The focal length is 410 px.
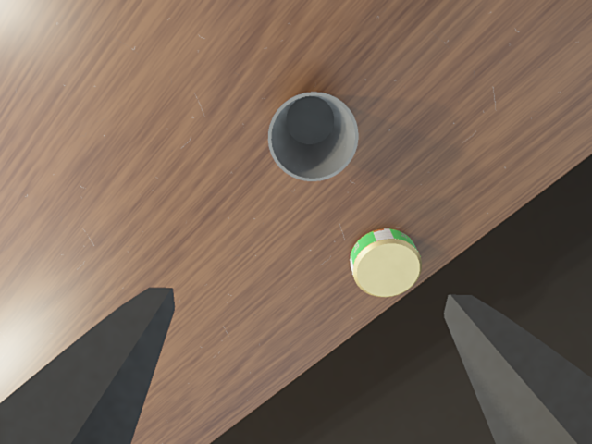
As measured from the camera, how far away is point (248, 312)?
1.869ft

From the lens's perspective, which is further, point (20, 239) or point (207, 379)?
point (207, 379)

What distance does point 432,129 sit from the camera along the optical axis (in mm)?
457

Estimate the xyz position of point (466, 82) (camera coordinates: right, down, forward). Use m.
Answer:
(0.183, -0.149, 0.436)

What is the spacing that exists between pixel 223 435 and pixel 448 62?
1132 mm

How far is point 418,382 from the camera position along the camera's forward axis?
0.765 meters

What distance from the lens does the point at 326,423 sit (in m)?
0.881

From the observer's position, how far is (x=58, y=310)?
1.857 feet

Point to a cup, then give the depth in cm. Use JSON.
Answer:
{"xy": [313, 136], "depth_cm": 45.6}

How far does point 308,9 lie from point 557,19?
0.822ft

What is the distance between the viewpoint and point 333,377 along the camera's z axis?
96.1cm

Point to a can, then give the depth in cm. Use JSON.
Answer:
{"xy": [385, 263], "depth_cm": 49.4}

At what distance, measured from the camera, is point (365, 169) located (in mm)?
478

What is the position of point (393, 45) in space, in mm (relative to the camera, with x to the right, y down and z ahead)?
(100, -181, 419)

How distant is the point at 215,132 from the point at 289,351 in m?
0.335

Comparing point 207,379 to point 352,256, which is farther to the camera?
point 207,379

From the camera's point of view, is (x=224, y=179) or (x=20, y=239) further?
(x=20, y=239)

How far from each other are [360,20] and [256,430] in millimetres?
1000

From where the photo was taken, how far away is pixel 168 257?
52.9cm
